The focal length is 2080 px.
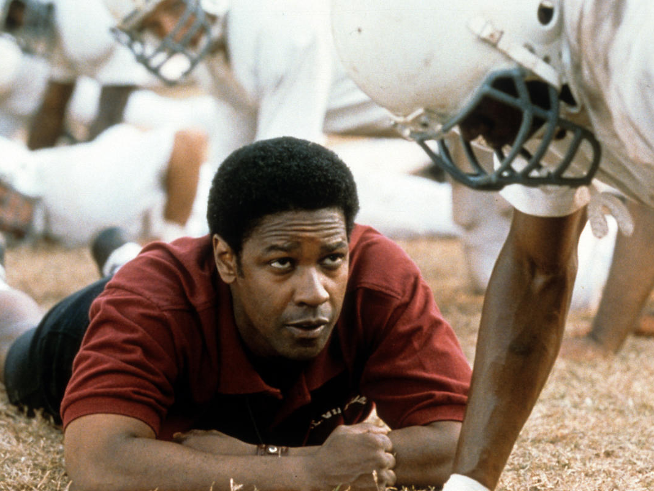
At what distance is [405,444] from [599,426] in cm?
114

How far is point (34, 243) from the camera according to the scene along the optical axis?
9.21m

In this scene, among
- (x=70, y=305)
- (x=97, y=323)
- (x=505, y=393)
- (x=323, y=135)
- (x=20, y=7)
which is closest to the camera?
(x=505, y=393)

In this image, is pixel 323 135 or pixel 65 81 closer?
pixel 323 135

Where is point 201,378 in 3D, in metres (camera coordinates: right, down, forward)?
(-0.22, 0.23, 3.66)

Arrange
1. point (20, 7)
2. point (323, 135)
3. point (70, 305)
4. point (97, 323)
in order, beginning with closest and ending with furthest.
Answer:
point (97, 323) < point (70, 305) < point (323, 135) < point (20, 7)

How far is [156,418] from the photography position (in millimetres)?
3464

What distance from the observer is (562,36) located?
2.57 metres

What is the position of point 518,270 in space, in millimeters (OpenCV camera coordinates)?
(287, 38, 3128)

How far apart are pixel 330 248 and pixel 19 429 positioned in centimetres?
124

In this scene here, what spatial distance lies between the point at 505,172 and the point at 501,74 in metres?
0.15

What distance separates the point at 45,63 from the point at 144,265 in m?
6.90

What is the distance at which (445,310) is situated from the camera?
6.98 m

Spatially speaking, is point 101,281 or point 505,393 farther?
point 101,281

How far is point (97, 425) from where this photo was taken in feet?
10.9

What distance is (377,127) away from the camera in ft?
23.0

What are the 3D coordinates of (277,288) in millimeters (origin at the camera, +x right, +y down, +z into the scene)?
(-83, 71, 3487)

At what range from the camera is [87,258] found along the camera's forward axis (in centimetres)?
879

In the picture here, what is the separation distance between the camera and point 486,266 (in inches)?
291

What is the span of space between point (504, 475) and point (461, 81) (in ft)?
4.77

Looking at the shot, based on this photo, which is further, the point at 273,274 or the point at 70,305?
the point at 70,305

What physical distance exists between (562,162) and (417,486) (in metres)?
1.18

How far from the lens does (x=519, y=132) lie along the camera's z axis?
2.49 meters
